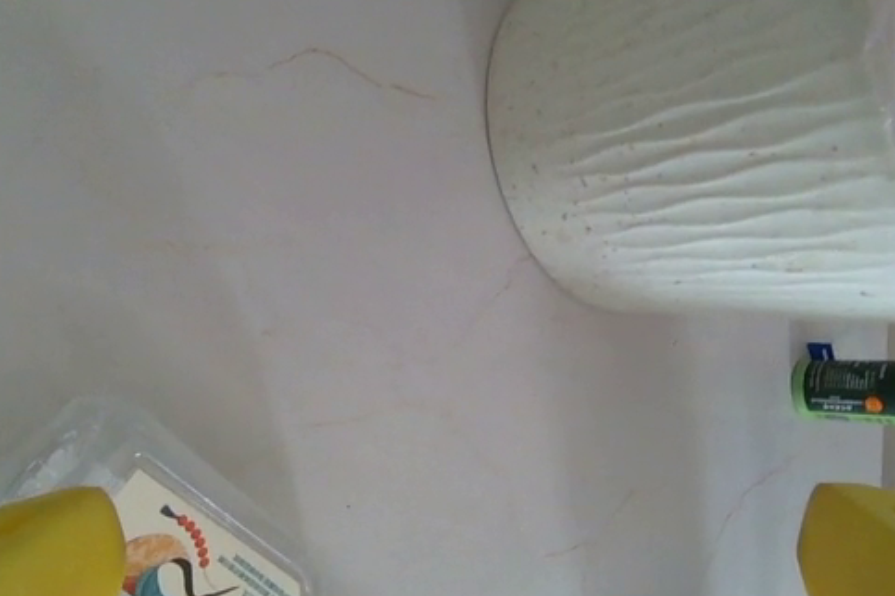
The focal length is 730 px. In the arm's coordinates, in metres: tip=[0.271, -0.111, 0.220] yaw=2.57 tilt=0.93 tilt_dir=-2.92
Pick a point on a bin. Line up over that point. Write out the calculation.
Bin: pixel (725, 143)
Where the gripper would land: (85, 441)
Gap right in the image ≈ 0.202 m
Gap up in the image ≈ 0.106 m
Image right, in the arm's axes = (cos(yaw), sin(yaw)) = (cos(2.57), sin(2.57)) = (-0.841, 0.541)
Image up, in the arm's axes = (-sin(yaw), cos(yaw)) = (-0.541, -0.841)
Move = gap right × image right + gap up × image up = 0.202 × (-0.841, 0.541) + 0.106 × (-0.541, -0.841) = (-0.227, 0.020) m
Target = tip + move = (0.271, -0.111) + (-0.227, 0.020) = (0.044, -0.091) m
Distance to move = √((-0.227)² + 0.020²) = 0.228 m
Lined up before moving (within 0.02 m)? 0.228 ≥ 0.02, so no
